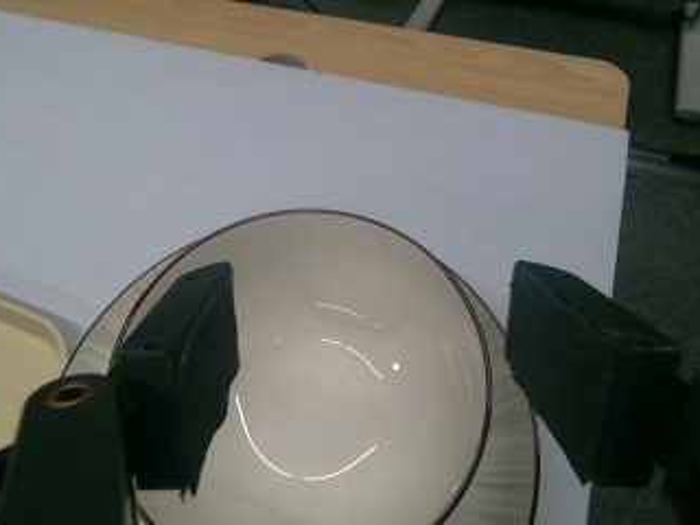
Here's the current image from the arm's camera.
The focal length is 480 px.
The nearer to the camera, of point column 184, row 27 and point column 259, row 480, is point column 259, row 480.
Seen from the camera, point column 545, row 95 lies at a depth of 34 centimetres.
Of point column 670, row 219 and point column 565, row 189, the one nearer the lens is point column 565, row 189.
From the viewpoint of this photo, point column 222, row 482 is 18 centimetres away.
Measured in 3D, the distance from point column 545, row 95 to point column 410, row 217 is 16 centimetres.
